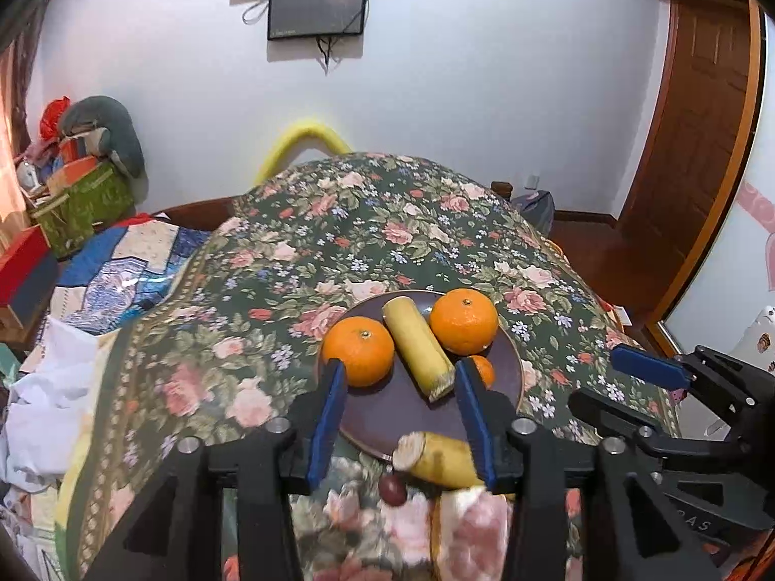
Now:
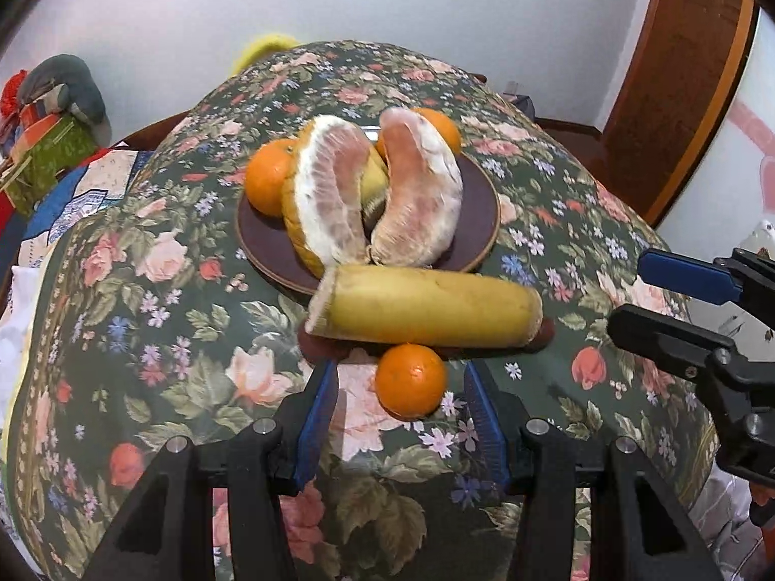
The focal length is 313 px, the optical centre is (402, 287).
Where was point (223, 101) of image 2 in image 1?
[272, 210]
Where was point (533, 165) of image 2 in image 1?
[554, 321]
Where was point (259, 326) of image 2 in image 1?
[347, 476]
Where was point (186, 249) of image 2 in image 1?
[270, 399]
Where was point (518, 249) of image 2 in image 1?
[534, 415]
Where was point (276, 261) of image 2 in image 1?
[356, 428]
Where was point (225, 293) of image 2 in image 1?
hidden
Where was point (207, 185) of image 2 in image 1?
[279, 334]
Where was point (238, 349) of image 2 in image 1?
[331, 492]
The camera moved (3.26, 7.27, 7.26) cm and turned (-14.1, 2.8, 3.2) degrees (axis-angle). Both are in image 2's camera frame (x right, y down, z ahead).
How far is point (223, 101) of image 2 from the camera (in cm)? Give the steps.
Same point in image 1: (272, 210)
Lens distortion: too large to triangulate
Depth ≈ 41.8 cm
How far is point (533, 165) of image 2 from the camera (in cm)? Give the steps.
Same point in image 1: (554, 321)
Lens distortion: too large to triangulate
Depth ≈ 29.4 cm
